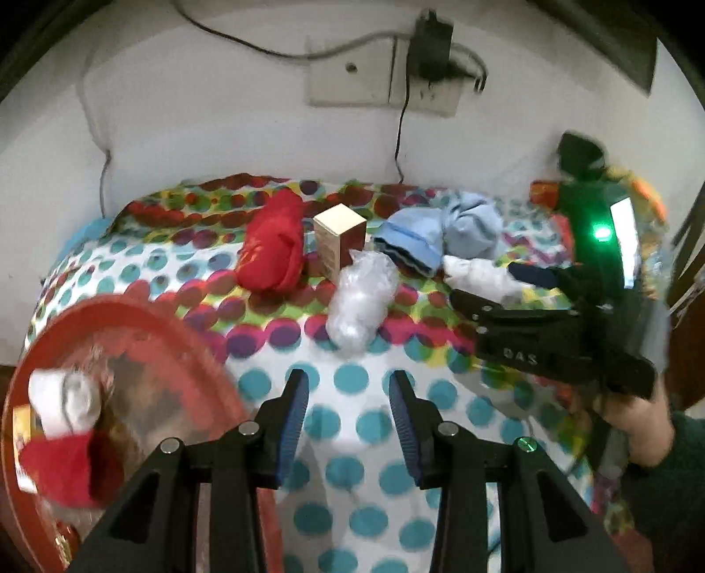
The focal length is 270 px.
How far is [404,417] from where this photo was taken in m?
0.091

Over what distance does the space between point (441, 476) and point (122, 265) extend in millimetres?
325

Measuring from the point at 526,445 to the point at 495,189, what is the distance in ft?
1.301

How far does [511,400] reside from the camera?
178 mm

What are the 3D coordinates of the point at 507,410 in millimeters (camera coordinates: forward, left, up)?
(174, -125, -83)

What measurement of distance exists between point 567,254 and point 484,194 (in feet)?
0.506

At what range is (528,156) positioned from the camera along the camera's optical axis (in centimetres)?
29.5

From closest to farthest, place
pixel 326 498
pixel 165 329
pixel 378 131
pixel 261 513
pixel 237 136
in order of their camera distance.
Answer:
pixel 261 513 < pixel 326 498 < pixel 165 329 < pixel 237 136 < pixel 378 131

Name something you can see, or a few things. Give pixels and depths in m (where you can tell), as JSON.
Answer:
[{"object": "rolled white sock", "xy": [66, 403]}, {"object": "red tray", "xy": [145, 335], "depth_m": 0.187}]

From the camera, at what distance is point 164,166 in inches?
9.31

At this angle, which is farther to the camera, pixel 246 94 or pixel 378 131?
pixel 378 131

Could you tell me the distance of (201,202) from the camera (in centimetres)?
28.2

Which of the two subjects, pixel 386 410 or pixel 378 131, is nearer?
pixel 386 410

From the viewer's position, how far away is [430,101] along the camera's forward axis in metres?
0.229

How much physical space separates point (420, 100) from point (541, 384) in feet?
1.016

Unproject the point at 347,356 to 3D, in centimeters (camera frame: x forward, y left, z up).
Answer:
(19.7, 0.1, -3.8)

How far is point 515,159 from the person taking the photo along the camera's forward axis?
0.302 meters

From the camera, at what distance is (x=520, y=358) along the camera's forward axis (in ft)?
0.430
